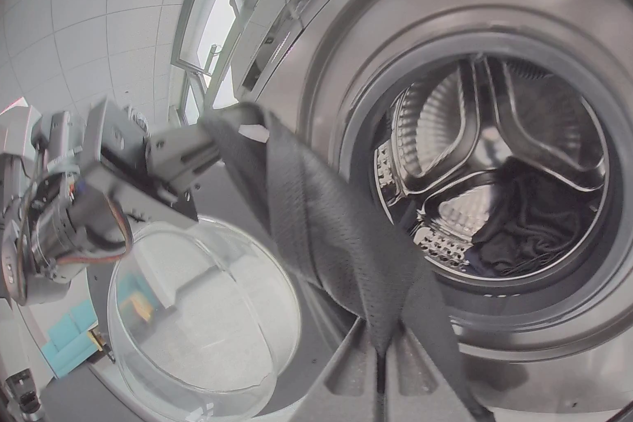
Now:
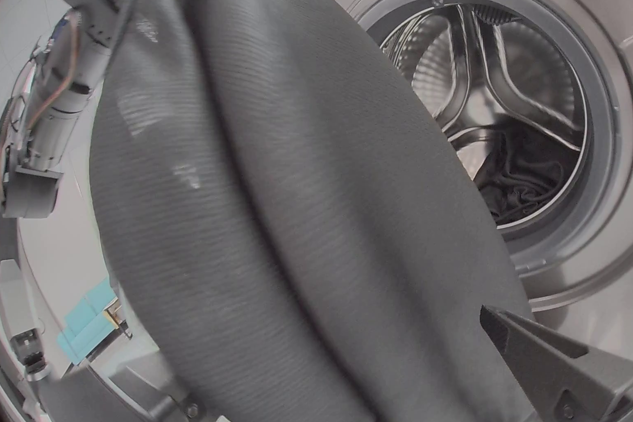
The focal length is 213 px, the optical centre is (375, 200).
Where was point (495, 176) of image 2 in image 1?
[508, 224]
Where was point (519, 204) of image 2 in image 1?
[534, 254]
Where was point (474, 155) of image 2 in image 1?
[482, 198]
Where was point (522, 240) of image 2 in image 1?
[539, 292]
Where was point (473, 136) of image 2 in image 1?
[481, 179]
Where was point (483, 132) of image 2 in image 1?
[491, 176]
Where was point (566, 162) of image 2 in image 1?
[579, 210]
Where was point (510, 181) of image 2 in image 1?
[525, 231]
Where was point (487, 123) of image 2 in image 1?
[495, 166]
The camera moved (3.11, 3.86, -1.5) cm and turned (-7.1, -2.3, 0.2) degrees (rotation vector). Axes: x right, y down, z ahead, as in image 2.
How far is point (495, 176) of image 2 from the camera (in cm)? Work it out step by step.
Same point in image 1: (508, 224)
Lens distortion: too large to triangulate
Estimated depth ≈ 30.1 cm
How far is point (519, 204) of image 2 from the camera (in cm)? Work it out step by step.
Same point in image 1: (534, 254)
Lens distortion: too large to triangulate
Estimated depth ≈ 25.8 cm
